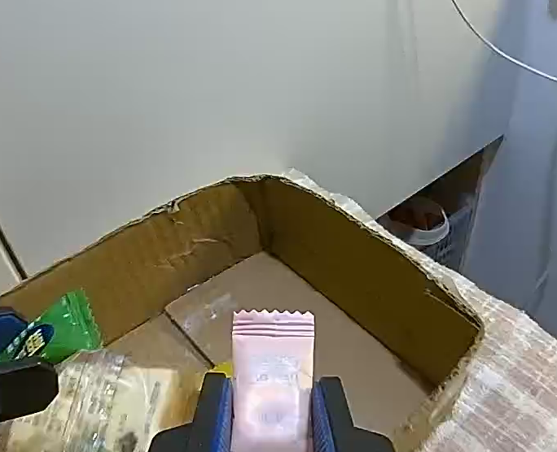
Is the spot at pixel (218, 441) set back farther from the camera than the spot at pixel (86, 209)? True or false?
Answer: false
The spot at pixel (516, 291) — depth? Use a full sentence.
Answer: Judging by eye, the spot at pixel (516, 291) is 786 millimetres from the camera.
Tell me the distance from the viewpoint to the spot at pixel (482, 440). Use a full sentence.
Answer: Relative to the camera, the spot at pixel (482, 440) sits at a depth of 218 millimetres.
